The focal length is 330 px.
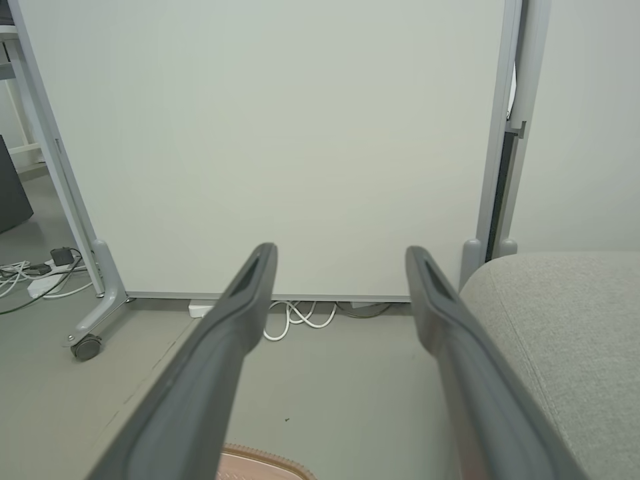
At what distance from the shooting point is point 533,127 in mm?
600

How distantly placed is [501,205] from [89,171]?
0.961m

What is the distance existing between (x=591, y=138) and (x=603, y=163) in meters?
0.063

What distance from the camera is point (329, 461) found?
1.815ft

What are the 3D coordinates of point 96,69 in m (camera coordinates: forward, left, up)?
(0.692, 0.465, 0.356)

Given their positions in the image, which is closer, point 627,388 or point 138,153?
point 627,388

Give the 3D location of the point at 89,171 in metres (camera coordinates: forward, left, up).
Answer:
(0.805, 0.551, 0.165)

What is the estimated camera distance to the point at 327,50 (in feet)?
1.988

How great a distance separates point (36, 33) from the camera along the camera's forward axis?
0.679 meters

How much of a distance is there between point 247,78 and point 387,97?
279 mm

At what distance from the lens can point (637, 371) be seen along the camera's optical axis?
241 mm

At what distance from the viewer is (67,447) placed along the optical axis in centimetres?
62.2

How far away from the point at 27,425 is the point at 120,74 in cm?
74.2

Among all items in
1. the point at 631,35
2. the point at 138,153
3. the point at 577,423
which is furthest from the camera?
the point at 138,153

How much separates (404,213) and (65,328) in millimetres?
989

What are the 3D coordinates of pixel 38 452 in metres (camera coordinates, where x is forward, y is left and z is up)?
(0.616, 0.528, -0.398)

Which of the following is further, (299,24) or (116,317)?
(116,317)

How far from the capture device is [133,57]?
0.669 meters

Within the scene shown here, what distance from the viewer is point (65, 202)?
99.4cm

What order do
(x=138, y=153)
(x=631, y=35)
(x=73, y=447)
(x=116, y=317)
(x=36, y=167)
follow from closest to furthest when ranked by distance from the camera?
(x=631, y=35) < (x=73, y=447) < (x=138, y=153) < (x=116, y=317) < (x=36, y=167)

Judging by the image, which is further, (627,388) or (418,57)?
(418,57)

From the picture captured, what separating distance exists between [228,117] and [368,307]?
0.588m

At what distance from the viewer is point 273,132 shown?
0.692m
